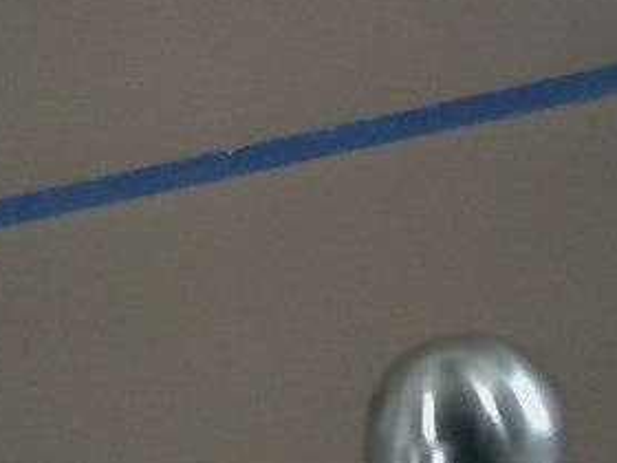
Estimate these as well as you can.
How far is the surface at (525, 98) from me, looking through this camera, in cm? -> 33.1 centimeters
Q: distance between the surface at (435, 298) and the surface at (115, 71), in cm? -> 13.0 centimeters
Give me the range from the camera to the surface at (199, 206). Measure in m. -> 0.339 meters
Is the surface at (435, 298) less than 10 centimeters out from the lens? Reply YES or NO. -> NO
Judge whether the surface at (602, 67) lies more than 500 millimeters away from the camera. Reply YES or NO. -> NO
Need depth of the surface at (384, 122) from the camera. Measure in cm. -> 33.5 centimeters
